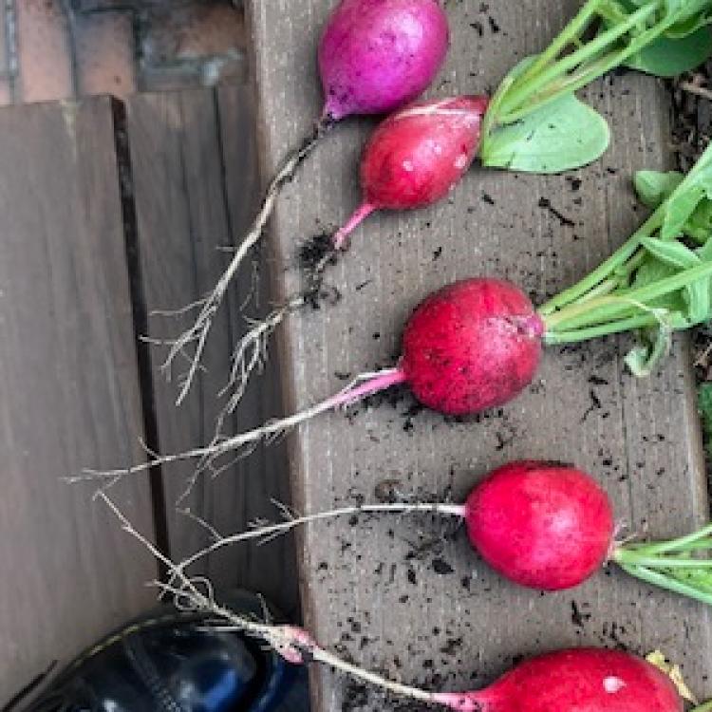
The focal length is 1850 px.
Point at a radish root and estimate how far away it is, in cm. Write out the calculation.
Position in the image: (256, 628)
Opposite edges: (96, 496), (451, 704)
Size in the image = √((451 - 96)² + (704 - 496)²) = 411 px
Physical size ≈ 12.9 cm
Depth = focal length × physical size / size in the image = 1850 × 12.9 / 411 = 58.1 cm
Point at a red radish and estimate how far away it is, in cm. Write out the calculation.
Position in the image: (435, 364)
Opposite edges: (84, 477), (541, 319)
Size in the image = √((541 - 84)² + (477 - 319)²) = 484 px
Physical size ≈ 15.2 cm
Depth = focal length × physical size / size in the image = 1850 × 15.2 / 484 = 58.1 cm
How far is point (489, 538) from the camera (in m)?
0.578
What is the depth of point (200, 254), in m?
0.745
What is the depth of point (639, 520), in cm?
61.1
